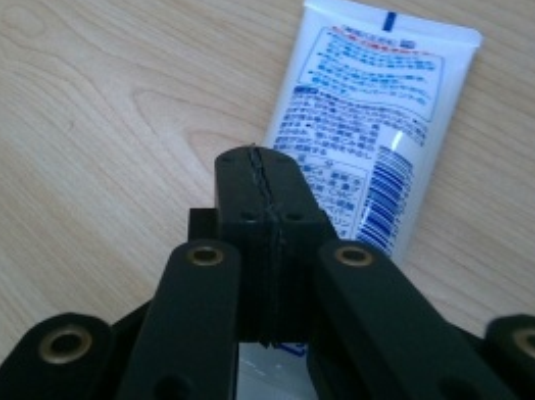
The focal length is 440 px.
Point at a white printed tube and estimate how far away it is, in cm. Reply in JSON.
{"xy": [380, 60], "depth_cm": 14.3}
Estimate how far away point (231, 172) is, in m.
0.10
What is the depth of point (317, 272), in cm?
7.2
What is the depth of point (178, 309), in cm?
6.0
